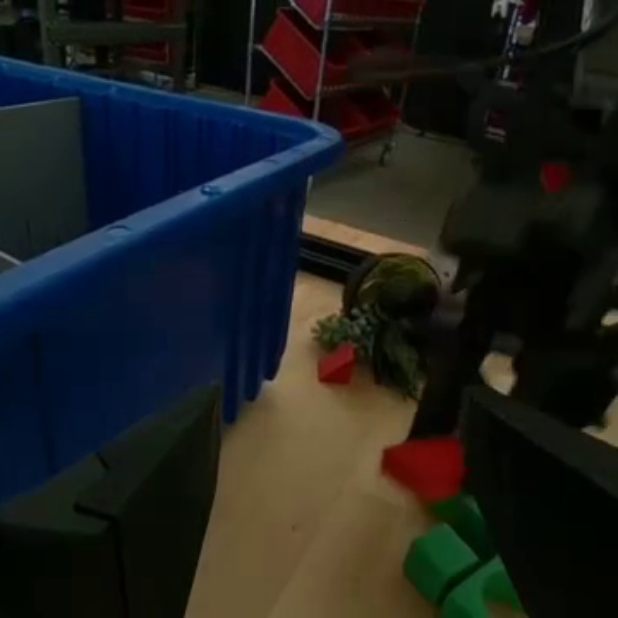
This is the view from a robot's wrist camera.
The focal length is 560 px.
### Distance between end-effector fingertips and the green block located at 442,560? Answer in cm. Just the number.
26.6

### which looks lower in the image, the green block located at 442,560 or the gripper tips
the green block located at 442,560

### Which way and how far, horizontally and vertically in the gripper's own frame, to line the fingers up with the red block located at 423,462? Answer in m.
right by 0.055, then down by 0.114

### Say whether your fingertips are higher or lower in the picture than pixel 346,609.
higher

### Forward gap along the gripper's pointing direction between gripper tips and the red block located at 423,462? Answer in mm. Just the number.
147

